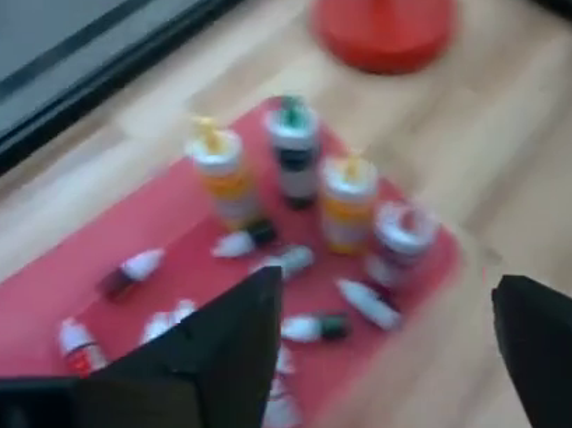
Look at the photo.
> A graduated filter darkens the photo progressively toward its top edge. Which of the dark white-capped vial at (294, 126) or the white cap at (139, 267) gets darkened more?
the dark white-capped vial
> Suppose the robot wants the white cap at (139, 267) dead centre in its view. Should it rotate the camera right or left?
left
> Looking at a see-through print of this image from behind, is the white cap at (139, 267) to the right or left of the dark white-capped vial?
right
